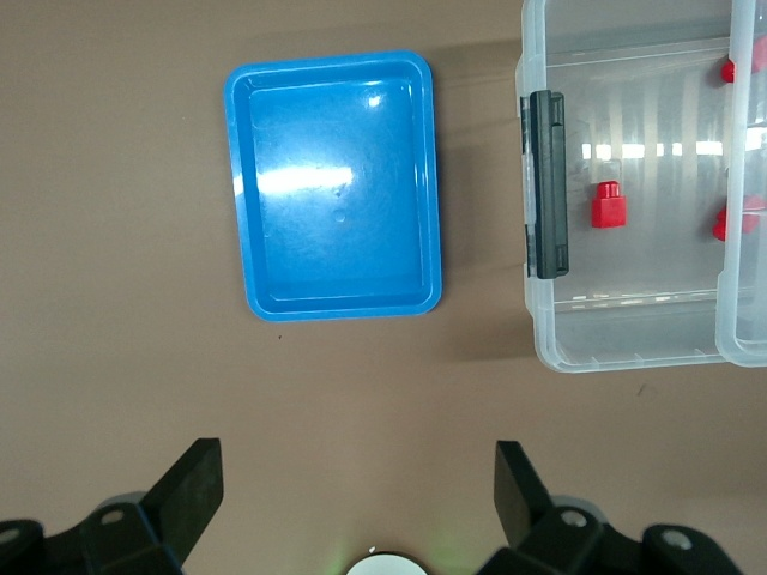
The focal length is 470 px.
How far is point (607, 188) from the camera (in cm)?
58.4
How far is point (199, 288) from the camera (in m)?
0.66
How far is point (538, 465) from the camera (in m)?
0.69
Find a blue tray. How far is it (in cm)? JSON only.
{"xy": [333, 162], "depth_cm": 62.0}
